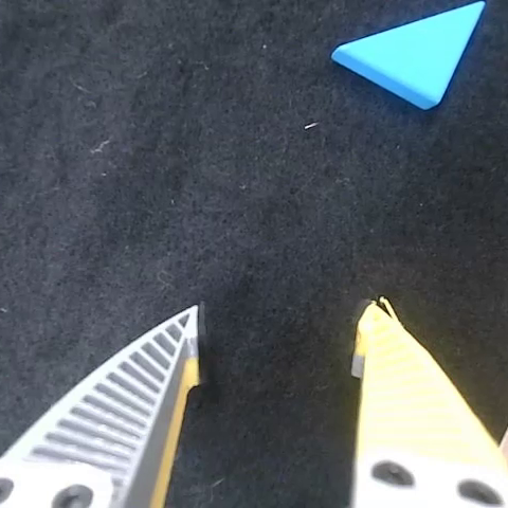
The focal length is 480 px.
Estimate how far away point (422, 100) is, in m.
0.141
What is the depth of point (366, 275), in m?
0.142
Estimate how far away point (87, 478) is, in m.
0.070
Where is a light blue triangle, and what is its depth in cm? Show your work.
Position in the image: (411, 53)
Edge pixels: (406, 24), (432, 107)
Apparent size = √((432 - 406)² + (107 - 24)²) = 87 px
Actual size ≈ 2.4 cm
Depth = focal length × actual size / apparent size = 480 × 2.4 / 87 = 13.2 cm
